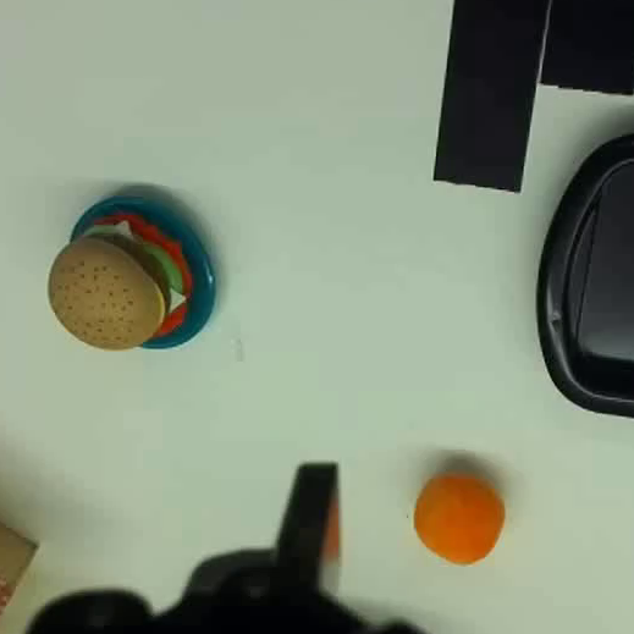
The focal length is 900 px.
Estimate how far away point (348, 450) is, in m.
0.59
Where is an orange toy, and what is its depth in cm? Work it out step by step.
Pixel: (459, 513)
Edges: (419, 497), (499, 537)
Apparent size = sqrt((499 - 419)^2 + (537 - 497)^2) = 89 px
Actual size: about 5.4 cm
Depth = focal length * actual size / apparent size = 900 * 5.4 / 89 = 54.6 cm
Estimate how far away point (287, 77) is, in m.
0.51
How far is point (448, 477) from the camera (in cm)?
55.8
